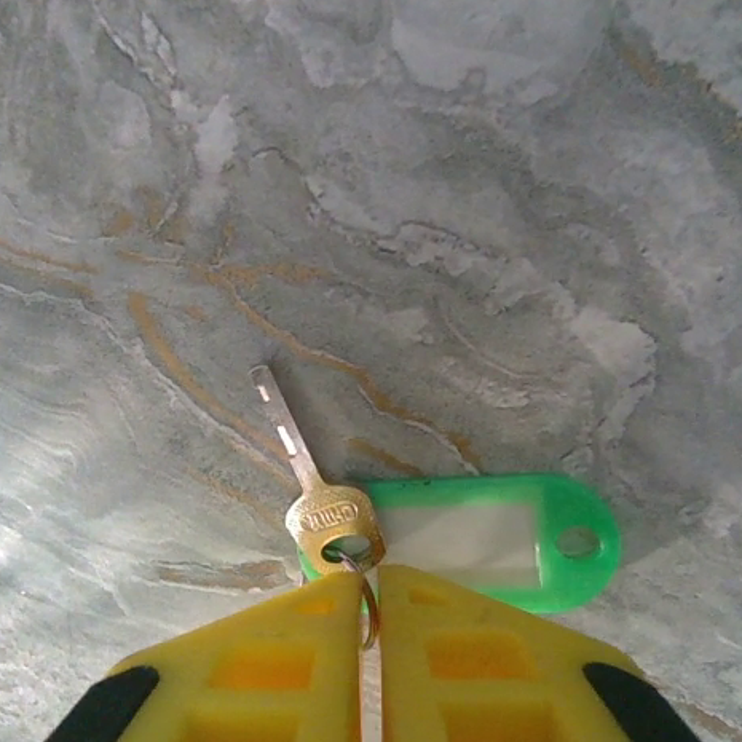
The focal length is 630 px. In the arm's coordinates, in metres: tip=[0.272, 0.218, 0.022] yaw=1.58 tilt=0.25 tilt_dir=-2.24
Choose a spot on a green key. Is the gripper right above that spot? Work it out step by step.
Green key: at (331, 519)
Going straight down, the gripper lands at: (381, 566)
Error right in the picture ≈ -0.007 m
Error up in the picture ≈ 0.011 m
Picture right, in the arm's axes = (cos(yaw), sin(yaw)) = (cos(1.58), sin(1.58)) = (-0.009, 1.000)
Picture up, in the arm's axes = (-sin(yaw), cos(yaw)) = (-1.000, -0.009)
Move = error right × picture right + error up × picture up = -0.007 × (-0.009, 1.000) + 0.011 × (-1.000, -0.009) = (-0.011, -0.007) m
Goal = tip + move = (0.272, 0.218) + (-0.011, -0.007) = (0.261, 0.211) m
Distance to move = √((-0.011)² + (-0.007)²) = 0.013 m
Lined up (within 0.02 m)? 0.013 < 0.02, so yes
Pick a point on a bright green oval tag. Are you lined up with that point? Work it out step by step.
Bright green oval tag: at (498, 533)
Going straight down, the gripper lands at: (381, 566)
Error right in the picture ≈ 0.018 m
Error up in the picture ≈ 0.009 m
Picture right, in the arm's axes = (cos(yaw), sin(yaw)) = (cos(1.58), sin(1.58)) = (-0.009, 1.000)
Picture up, in the arm's axes = (-sin(yaw), cos(yaw)) = (-1.000, -0.009)
Move = error right × picture right + error up × picture up = 0.018 × (-0.009, 1.000) + 0.009 × (-1.000, -0.009) = (-0.009, 0.018) m
Goal = tip + move = (0.272, 0.218) + (-0.009, 0.018) = (0.263, 0.236) m
Distance to move = √((-0.009)² + 0.018²) = 0.02012 m
Lined up (within 0.02 m)? 0.02012 ≥ 0.02, so no
